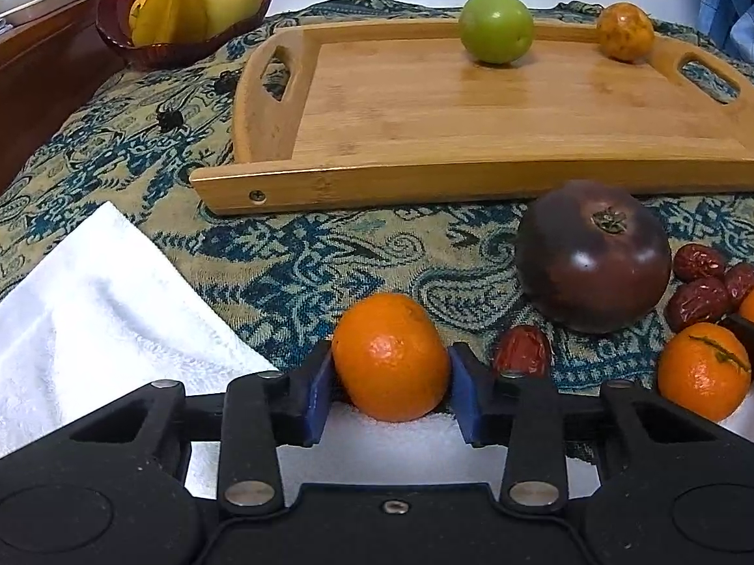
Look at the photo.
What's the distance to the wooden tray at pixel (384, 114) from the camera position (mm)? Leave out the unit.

299

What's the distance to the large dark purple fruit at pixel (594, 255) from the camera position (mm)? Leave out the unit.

167

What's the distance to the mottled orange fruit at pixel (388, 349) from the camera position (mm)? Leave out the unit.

133

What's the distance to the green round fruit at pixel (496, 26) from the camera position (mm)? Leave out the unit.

334

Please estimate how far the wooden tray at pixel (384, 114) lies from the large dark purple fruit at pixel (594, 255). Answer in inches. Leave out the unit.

6.9

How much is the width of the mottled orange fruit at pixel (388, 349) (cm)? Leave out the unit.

3.2

